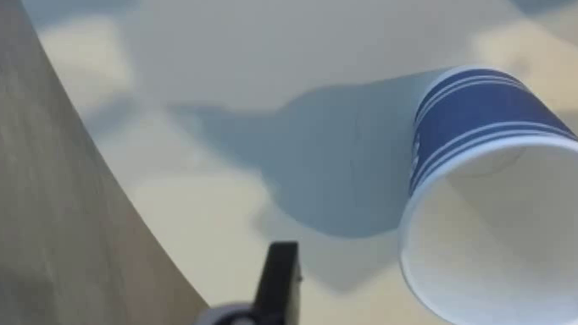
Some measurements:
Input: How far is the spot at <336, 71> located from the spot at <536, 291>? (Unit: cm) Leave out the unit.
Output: 14.4
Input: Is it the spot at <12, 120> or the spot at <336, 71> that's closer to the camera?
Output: spot at <336, 71>
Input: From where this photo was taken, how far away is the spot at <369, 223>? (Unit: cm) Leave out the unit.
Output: 35.5
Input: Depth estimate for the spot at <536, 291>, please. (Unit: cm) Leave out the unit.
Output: 23.5
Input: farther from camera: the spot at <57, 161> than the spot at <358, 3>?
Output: yes
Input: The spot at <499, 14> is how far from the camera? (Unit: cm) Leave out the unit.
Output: 29.4
